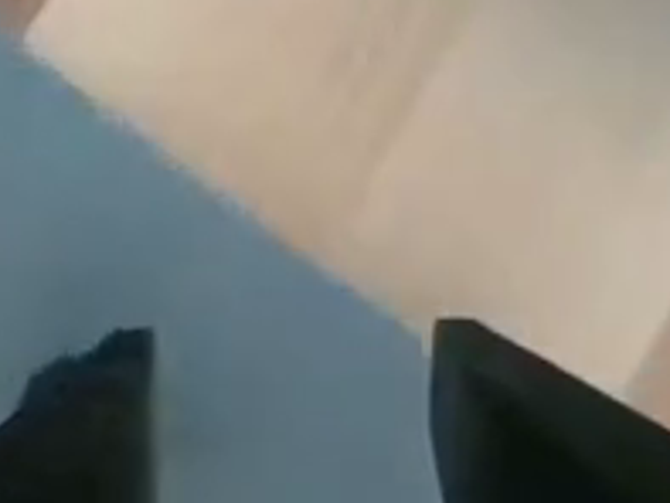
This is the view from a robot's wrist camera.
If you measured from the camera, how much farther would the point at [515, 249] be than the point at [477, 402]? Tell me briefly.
5.0 centimeters, approximately.
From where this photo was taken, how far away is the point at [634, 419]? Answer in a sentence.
It's 8.7 centimeters away.
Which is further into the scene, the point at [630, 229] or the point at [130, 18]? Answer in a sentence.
That's the point at [630, 229].
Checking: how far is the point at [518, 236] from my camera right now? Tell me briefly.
Looks like 14.4 centimeters.
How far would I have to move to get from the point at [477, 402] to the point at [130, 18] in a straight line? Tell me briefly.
Estimated: 6.4 centimeters.
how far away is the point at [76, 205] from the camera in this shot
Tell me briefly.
12.6 centimeters from the camera.
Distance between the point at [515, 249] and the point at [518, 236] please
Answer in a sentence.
It comes to 0.2 centimeters.
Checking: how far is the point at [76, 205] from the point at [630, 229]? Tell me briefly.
About 7.2 centimeters.
